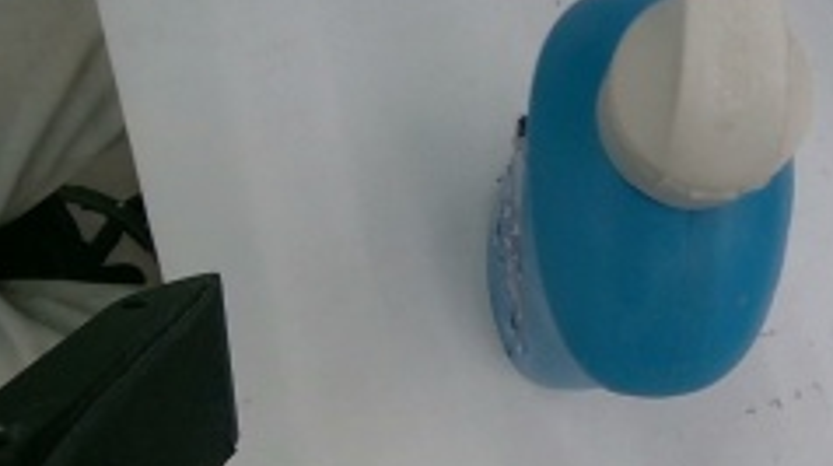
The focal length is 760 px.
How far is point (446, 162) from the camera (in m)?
0.310
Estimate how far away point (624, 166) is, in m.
0.126
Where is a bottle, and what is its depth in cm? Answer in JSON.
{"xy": [645, 183], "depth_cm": 12.4}
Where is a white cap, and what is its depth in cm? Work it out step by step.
Position in the image: (708, 92)
Endpoints: (598, 129), (802, 53)
Size in pixels = √((802 - 598)² + (129 - 53)²) = 218 px
Real size ≈ 3.3 cm
Distance = focal length · real size / size in pixels = 760 · 3.3 / 218 = 11.5 cm
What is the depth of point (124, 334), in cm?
7.8
